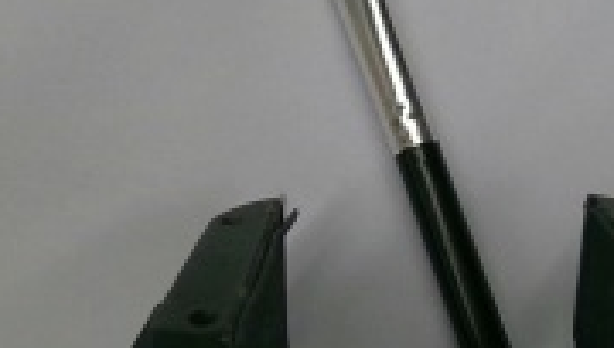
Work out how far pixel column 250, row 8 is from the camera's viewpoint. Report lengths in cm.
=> 12.8 centimeters
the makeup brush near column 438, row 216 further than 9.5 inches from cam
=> Nope
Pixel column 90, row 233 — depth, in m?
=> 0.120 meters
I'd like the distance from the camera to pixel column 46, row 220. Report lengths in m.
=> 0.121 meters
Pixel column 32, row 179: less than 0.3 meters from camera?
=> Yep
